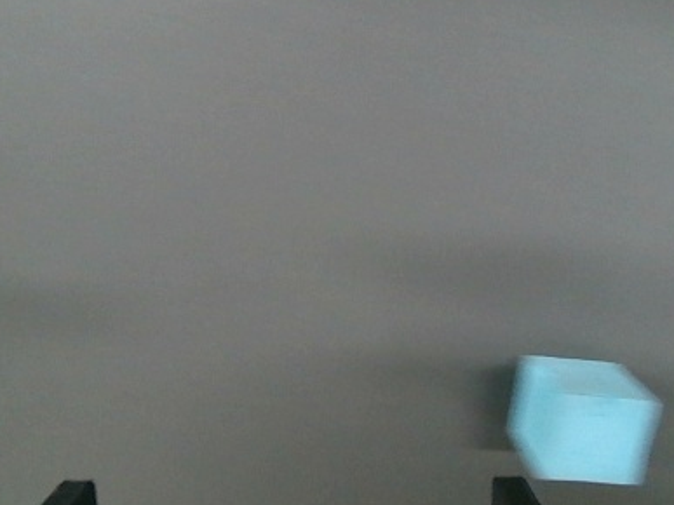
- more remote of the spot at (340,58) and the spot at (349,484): spot at (349,484)
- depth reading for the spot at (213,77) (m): 0.399
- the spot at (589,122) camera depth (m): 0.414
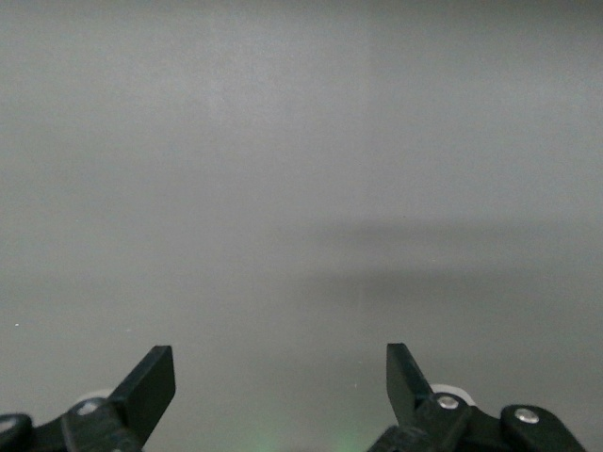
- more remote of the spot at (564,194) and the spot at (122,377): spot at (122,377)
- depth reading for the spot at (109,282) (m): 0.578
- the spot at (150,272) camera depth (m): 0.572
